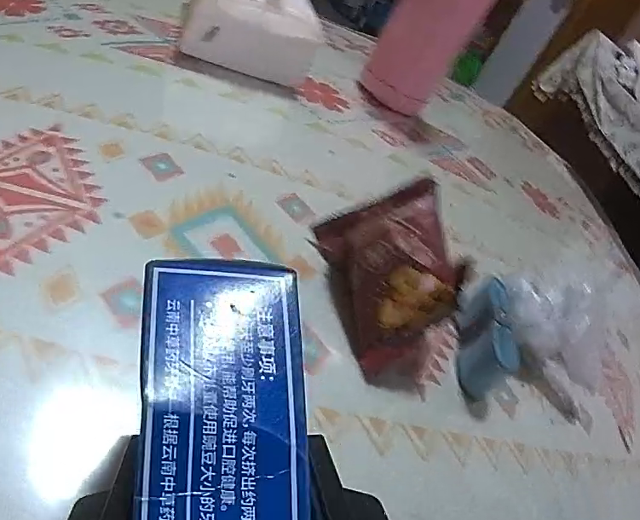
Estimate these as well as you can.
quick check: the point at <236, 108> or the point at <429, 10> closer to cam? -> point at <236, 108>
In this image, is the point at <286, 41> over 19 inches away from the camera? -> no
Depth reading at the point at <129, 27>, in inches? -> 14.0
Looking at this photo, what's the depth of the point at <506, 405>, in inches? -> 9.8
Given 20 inches, is the point at <179, 66> nearer the camera than that? -> yes
what depth is the point at <7, 422> at
Measure in inches. -> 5.1
